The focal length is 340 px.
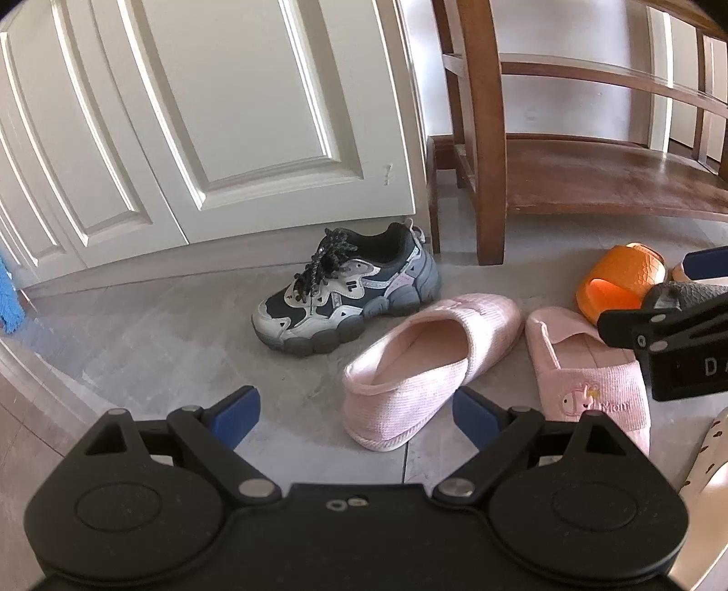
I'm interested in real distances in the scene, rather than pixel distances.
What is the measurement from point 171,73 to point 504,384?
57.5cm

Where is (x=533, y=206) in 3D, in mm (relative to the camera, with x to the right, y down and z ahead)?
(227, -138, 391)

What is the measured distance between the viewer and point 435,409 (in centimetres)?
30.7

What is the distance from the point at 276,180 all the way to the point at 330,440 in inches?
13.66

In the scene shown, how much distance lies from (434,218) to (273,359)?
0.989ft

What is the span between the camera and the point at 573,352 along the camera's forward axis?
32.1 centimetres

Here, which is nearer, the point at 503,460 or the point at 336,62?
the point at 503,460

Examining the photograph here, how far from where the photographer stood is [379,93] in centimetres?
33.1

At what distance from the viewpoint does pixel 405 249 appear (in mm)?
392

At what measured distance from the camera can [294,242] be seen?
531 millimetres

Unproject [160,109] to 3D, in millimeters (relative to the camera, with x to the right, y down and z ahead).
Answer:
(-292, -290, 358)

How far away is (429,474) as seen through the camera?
28.3cm

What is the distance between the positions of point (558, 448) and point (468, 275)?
1.307ft

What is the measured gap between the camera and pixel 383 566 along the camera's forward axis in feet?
0.14

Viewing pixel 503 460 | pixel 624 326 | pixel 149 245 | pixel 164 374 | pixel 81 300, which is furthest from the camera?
pixel 81 300

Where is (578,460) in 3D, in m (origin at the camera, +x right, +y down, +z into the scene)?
(0.050, 0.035, 0.061)

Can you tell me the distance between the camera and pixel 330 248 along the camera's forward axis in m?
0.38

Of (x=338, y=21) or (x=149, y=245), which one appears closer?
(x=338, y=21)

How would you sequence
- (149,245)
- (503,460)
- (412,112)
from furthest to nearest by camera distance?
(149,245)
(412,112)
(503,460)

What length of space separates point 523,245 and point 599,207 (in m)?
0.14

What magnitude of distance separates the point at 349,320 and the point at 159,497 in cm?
35.6

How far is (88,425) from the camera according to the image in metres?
0.39

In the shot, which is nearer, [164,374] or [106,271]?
[164,374]
